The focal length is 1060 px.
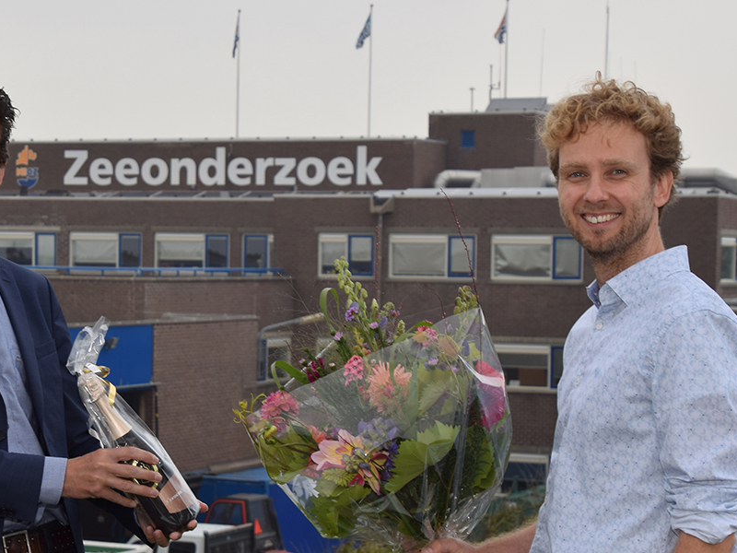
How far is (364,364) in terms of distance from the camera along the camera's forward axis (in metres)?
3.11

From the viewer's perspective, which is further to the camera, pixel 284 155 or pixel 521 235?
pixel 284 155

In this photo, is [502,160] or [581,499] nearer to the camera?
[581,499]

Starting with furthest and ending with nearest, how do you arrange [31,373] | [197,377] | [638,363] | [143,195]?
[143,195] → [197,377] → [31,373] → [638,363]

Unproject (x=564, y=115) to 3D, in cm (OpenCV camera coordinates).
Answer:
(50, -41, 275)

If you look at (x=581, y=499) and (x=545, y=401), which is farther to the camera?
(x=545, y=401)

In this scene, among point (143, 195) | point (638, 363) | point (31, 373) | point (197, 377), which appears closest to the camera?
point (638, 363)

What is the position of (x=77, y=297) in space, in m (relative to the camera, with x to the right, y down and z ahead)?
(-8.77, 0.63, 31.79)

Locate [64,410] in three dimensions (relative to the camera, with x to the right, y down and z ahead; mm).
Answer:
(-956, 421, 3306)

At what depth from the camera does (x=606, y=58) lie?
36.0 metres

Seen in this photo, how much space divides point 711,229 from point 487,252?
20.5 ft

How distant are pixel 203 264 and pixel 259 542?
14505mm

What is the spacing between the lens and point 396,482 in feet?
9.92

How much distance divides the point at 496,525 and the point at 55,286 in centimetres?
2082

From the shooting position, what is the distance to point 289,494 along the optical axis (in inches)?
128

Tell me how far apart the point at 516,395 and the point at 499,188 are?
21.7 ft

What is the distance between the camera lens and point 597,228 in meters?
2.73

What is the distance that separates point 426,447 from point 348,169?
3613 centimetres

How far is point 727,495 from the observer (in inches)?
91.7

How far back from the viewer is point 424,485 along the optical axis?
3.06 m

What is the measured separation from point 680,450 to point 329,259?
31454 mm

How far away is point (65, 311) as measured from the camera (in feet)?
105

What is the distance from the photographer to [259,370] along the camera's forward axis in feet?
104
